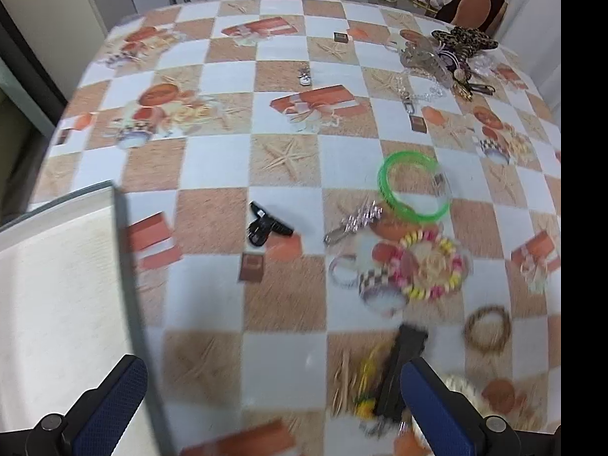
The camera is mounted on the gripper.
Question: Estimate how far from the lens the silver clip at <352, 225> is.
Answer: Approximately 26.4 centimetres.

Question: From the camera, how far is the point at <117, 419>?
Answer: Approximately 7.3 centimetres.

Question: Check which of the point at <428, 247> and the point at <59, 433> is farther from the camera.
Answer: The point at <428, 247>.

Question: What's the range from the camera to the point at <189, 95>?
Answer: Approximately 32.4 centimetres.

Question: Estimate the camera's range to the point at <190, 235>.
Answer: Approximately 25.8 centimetres.

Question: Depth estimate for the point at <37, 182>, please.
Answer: Approximately 28.1 centimetres.

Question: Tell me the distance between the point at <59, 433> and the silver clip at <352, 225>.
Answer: Approximately 25.3 centimetres.

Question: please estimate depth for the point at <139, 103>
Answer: Approximately 32.1 centimetres.

